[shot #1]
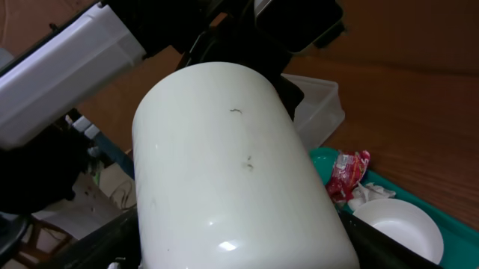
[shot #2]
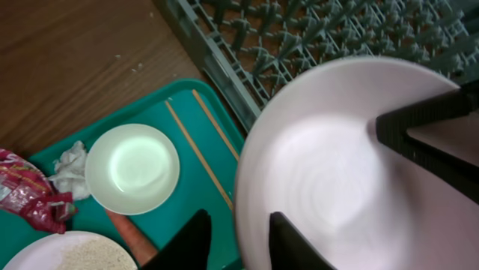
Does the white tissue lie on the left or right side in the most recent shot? Left
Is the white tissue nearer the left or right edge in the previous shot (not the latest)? Right
